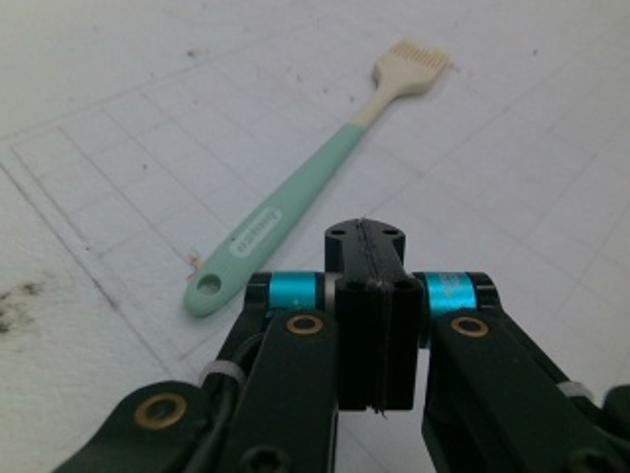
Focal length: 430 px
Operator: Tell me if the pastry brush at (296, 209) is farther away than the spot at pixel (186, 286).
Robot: yep
